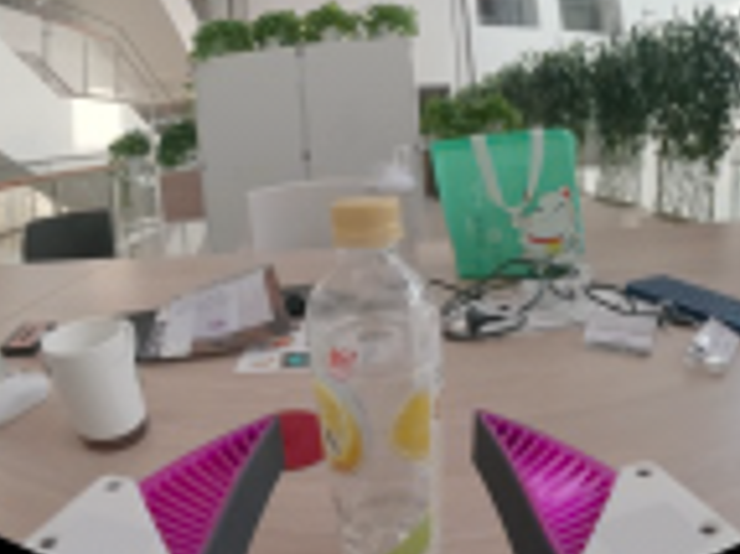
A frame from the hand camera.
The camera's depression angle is 17 degrees.
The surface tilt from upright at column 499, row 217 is 1 degree.
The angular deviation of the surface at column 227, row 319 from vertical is 77 degrees.
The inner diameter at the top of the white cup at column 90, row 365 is 8 centimetres.
